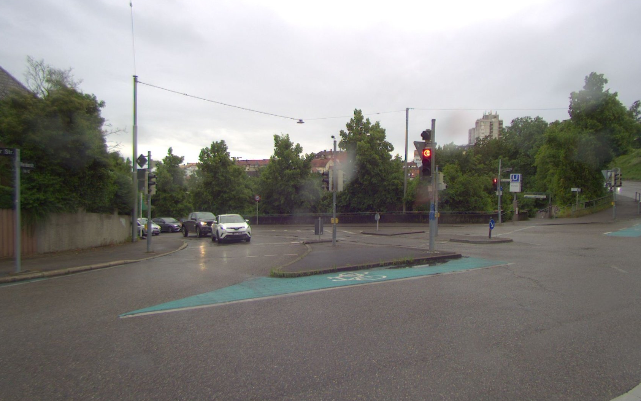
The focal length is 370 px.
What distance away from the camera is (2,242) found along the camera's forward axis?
12.2 meters

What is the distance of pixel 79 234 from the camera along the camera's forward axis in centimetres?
1543

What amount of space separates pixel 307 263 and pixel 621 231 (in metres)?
15.8

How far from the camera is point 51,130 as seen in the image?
491 inches

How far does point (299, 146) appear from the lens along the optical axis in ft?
135

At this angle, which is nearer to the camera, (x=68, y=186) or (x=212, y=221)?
(x=68, y=186)

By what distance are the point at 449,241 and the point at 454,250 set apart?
3.73 meters

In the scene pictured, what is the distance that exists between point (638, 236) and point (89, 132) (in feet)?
71.3

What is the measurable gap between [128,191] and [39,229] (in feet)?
19.1

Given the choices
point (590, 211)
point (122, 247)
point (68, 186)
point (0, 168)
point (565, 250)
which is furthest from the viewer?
point (590, 211)

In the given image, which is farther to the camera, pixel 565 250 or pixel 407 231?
pixel 407 231

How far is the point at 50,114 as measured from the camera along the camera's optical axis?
1279 centimetres

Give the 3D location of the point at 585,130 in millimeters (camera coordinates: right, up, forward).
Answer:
(22790, 5796, 32580)

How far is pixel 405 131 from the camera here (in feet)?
106

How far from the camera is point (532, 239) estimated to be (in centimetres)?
1456

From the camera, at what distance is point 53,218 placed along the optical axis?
14.0 meters

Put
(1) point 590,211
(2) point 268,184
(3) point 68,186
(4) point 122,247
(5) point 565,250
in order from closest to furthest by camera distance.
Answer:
(5) point 565,250
(3) point 68,186
(4) point 122,247
(1) point 590,211
(2) point 268,184

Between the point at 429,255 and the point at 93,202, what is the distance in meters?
14.1

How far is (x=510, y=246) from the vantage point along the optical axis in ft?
43.0

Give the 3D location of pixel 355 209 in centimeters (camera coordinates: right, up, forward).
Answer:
(347, -84, 3710)

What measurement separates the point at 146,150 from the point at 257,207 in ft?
89.7

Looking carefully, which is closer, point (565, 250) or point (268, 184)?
point (565, 250)

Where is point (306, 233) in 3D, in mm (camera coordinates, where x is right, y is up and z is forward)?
(-839, -1871, 22383)
